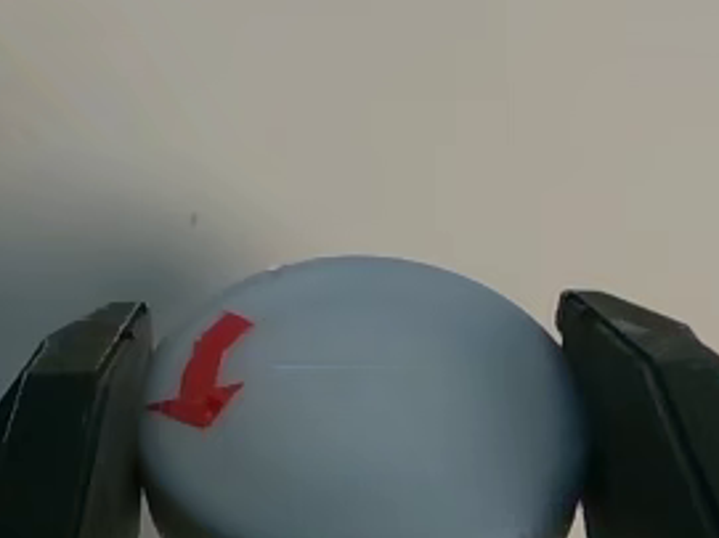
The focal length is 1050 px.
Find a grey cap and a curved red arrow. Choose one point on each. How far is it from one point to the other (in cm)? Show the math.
Grey cap: pixel (364, 475), depth ≈ 10.4 cm
Curved red arrow: pixel (202, 380), depth ≈ 11.3 cm
Offset in the image plane ≈ 1.9 cm
Depth offset = 11.3 - 10.4 = 0.9 cm
Total distance = √(offset in the image plane² + depth offset²) = √(1.9² + 0.9²) = 2.1 cm
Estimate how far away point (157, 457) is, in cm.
10.8
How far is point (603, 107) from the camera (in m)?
0.281
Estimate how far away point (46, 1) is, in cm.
26.6
